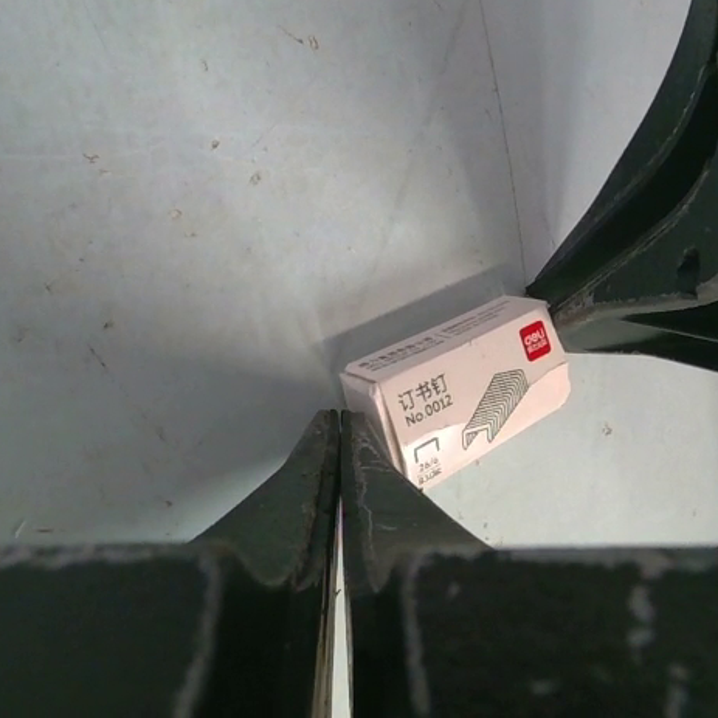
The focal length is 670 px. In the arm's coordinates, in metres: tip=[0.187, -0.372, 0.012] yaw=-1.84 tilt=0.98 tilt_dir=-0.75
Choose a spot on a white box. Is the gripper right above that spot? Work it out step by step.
White box: at (455, 388)
Spot straight below the gripper: (326, 424)
Gap right in the picture ≈ 0.021 m
Gap up in the picture ≈ 0.009 m
Picture right, in the arm's axes = (cos(yaw), sin(yaw)) = (cos(-1.84), sin(-1.84)) = (-0.266, -0.964)
Picture up, in the arm's axes = (-sin(yaw), cos(yaw)) = (0.964, -0.266)
Move = gap right × picture right + gap up × picture up = 0.021 × (-0.266, -0.964) + 0.009 × (0.964, -0.266) = (0.003, -0.023) m
Goal = tip + move = (0.187, -0.372) + (0.003, -0.023) = (0.190, -0.395) m
Length of the move = √(0.003² + (-0.023)²) = 0.023 m
Lined up (within 0.02 m)? 0.023 ≥ 0.02, so no
